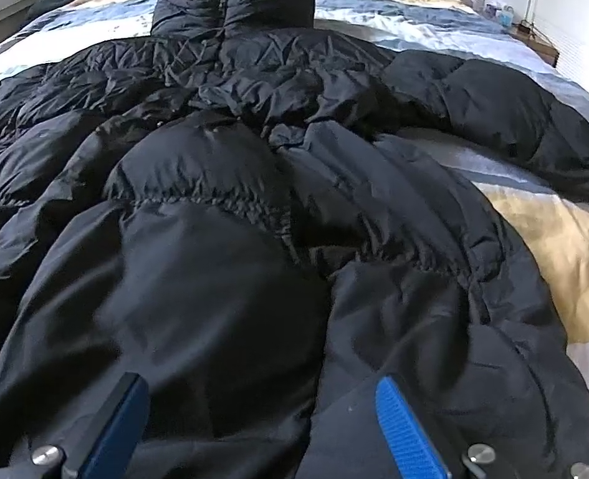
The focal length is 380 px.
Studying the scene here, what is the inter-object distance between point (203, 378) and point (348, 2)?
45.36 inches

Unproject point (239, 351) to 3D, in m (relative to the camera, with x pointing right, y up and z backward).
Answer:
(-0.023, -0.047, -0.155)

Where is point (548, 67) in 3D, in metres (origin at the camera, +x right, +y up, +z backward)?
(0.632, 0.436, -0.723)

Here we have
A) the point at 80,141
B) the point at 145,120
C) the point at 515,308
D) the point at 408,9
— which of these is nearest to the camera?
the point at 515,308

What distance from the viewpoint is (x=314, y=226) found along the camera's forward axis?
0.23 metres

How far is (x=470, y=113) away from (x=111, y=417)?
410 mm

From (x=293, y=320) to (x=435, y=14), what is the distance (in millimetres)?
1200

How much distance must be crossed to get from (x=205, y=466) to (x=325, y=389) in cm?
6.4

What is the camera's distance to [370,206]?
0.831 feet

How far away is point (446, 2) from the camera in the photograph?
3.845 ft

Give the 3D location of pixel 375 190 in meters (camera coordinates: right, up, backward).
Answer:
(0.059, 0.036, -0.272)

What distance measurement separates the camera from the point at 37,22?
0.99 meters

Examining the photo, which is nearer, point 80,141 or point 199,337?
point 199,337

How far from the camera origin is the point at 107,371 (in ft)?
0.45

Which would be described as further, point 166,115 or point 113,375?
point 166,115

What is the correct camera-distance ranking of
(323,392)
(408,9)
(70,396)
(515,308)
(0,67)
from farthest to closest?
(408,9), (0,67), (515,308), (323,392), (70,396)

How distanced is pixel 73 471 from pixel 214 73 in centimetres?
48.5

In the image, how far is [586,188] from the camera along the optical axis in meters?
0.33

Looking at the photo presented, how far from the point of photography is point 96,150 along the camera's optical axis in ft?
0.83

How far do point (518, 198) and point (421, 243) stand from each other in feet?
0.60

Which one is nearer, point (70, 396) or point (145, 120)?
point (70, 396)

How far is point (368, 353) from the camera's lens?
0.17 meters

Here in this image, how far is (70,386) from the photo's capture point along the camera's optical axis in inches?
5.00
